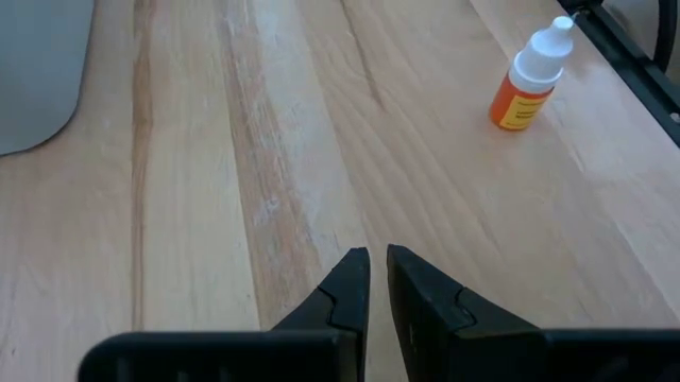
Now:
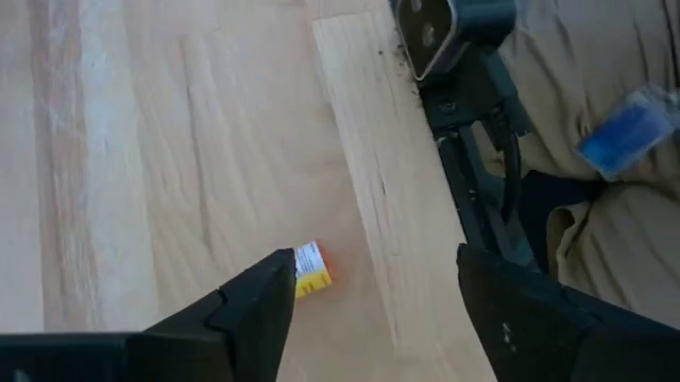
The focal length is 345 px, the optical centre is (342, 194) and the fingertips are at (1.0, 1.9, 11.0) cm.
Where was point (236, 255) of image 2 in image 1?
[405, 104]
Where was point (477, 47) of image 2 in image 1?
out of view
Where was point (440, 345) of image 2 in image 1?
[630, 169]
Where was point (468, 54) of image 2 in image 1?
out of view
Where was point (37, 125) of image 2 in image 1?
[218, 30]
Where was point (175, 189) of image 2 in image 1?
[342, 66]
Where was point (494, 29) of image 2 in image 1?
out of view
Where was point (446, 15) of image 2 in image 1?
out of view
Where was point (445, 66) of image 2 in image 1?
out of view
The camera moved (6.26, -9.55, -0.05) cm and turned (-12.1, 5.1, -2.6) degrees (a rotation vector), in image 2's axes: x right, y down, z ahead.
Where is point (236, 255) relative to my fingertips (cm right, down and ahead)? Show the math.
Match in image 1: (405, 104)
Lens distortion: small
Corrected for the turn = (405, 104) rotated by (12.1, -5.1, 2.6) degrees = (383, 25)
Disparity in y = 25 - 255 = -230 px
Pixels from centre = 25 - 194 = -169 px
Depth = (focal length * move down - pixels from centre * move ahead) / disparity = (345 * (-9.55) - (-169) * (-0.05)) / (-230) = (-3294.75 - 8.45) / (-230) = -3303.2 / (-230) = 14.4 cm
Right of the camera = (x - centre x) * depth / focal length = (236 - 342) * 14.4 / 345 = -4.4 cm
Down from the camera = (y - centre y) * depth / focal length = (255 - 194) * 14.4 / 345 = 2.5 cm
From the fingertips = (right, down, depth) - fingertips = (-4.4, 2.5, 14.4) - (1.0, 1.9, 11.0) = (-5.4, 0.6, 3.4) cm
Would closing now pinch that exact spot? no
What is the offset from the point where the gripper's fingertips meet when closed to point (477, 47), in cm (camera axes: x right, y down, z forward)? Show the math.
Match in image 1: out of view, so can't triangulate
Depth ~ 12.4 cm
Right of the camera = (x - centre x) * depth / focal length = (477 - 342) * 12.4 / 345 = 4.9 cm
Down from the camera = (y - centre y) * depth / focal length = (47 - 194) * 12.4 / 345 = -5.3 cm
From the fingertips = (right, down, depth) - fingertips = (4.9, -5.3, 12.4) - (1.0, 1.9, 11.0) = (3.9, -7.2, 1.4) cm
Would closing now pinch that exact spot? no
